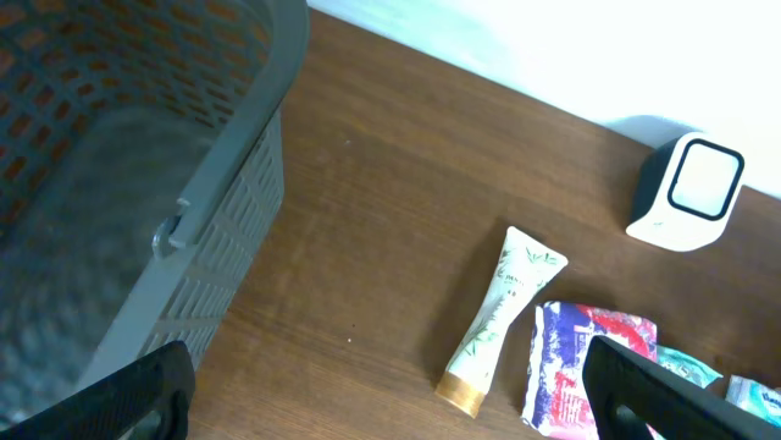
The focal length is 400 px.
Question: Which way should the end effector shift to line up with the grey basket near [144, 81], left or right?
Answer: left

Question: Quick check: fingertips to the grey basket near [144, 81], along the approach axis, how far? I need it in cm. No need to be exact.
Answer: 36 cm

Question: I want to point straight at the grey basket near [144, 81]. In my camera view, up or down?
Answer: up

